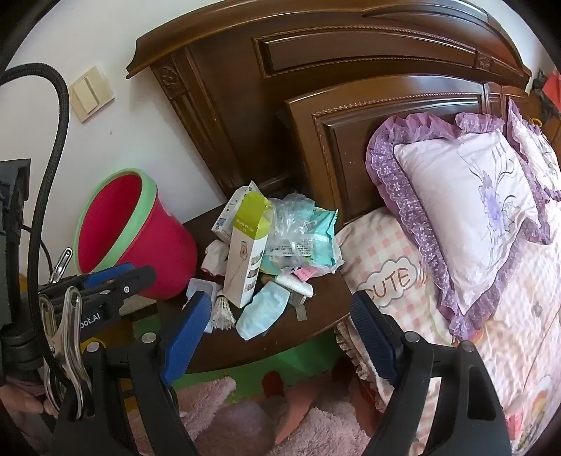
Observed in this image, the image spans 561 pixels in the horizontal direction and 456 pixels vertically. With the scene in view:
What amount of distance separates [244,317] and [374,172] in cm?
39.6

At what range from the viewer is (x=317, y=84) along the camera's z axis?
368mm

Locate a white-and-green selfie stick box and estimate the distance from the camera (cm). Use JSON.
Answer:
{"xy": [245, 260], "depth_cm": 37.4}

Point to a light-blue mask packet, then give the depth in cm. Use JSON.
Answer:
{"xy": [263, 312], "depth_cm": 40.6}

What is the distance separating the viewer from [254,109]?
36.8cm

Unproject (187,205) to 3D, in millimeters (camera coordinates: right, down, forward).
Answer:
(-244, -72, 530)

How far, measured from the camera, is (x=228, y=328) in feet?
1.38

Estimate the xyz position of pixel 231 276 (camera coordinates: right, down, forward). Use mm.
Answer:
(-95, 83, 405)

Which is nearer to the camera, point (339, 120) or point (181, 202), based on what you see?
point (339, 120)

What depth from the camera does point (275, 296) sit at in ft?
1.38

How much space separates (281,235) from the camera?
1.266 feet

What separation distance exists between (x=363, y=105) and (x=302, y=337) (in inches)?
18.38

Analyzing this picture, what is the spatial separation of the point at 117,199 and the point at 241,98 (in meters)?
0.34

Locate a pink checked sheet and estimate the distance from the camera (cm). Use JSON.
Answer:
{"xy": [386, 260], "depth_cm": 40.4}

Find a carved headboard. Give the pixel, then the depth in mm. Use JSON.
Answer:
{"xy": [351, 53], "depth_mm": 307}

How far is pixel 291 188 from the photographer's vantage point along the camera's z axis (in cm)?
54.3

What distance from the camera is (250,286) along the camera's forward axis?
1.339 feet

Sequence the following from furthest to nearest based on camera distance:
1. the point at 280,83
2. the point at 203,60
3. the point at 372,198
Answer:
the point at 372,198
the point at 280,83
the point at 203,60

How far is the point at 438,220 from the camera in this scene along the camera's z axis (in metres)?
0.36

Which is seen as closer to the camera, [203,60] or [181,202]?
[203,60]

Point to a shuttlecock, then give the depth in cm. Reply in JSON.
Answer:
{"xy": [223, 312], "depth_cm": 40.2}

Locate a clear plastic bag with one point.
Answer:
(291, 218)

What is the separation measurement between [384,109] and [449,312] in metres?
0.44
